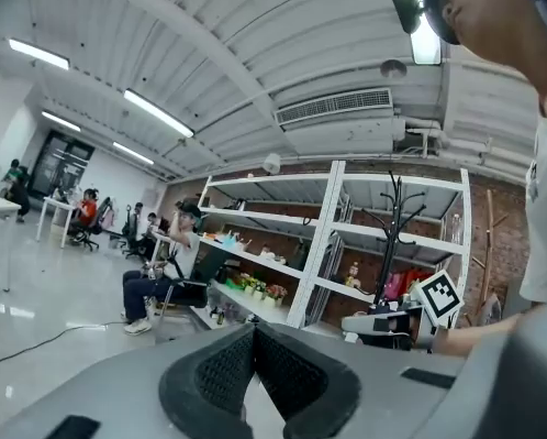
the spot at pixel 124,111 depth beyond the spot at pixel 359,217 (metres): 0.65
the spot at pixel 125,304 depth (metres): 0.96
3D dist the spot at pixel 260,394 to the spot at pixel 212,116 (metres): 3.64
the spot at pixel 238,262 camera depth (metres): 2.37
